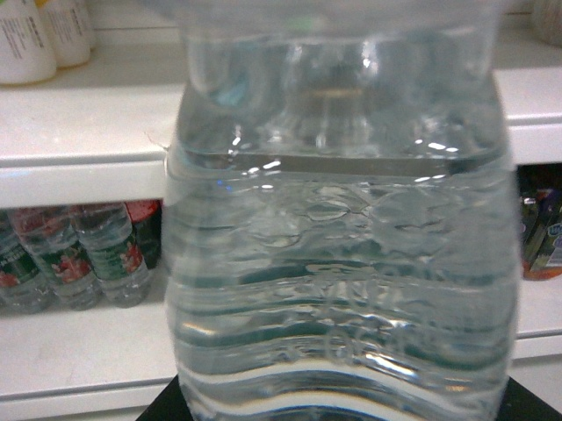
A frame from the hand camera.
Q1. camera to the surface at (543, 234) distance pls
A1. It's roughly 466 millimeters from the lens.

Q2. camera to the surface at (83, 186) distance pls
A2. It's roughly 234 millimeters from the lens.

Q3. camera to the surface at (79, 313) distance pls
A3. It's roughly 482 millimeters from the lens.

